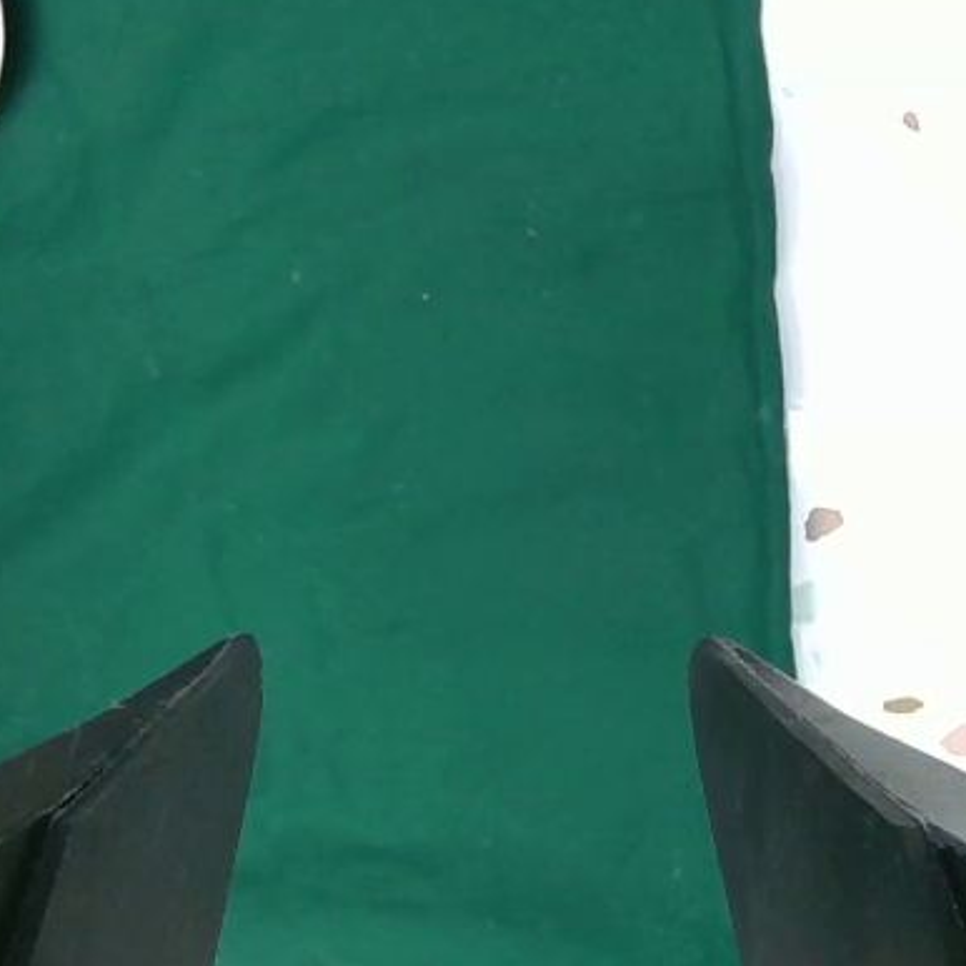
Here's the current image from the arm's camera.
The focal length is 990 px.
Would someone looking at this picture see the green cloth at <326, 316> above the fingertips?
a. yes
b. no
a
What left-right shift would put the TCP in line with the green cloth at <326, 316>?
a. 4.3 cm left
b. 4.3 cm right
a
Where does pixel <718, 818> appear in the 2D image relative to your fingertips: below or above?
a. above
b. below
b
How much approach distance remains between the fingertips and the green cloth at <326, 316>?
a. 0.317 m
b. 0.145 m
b
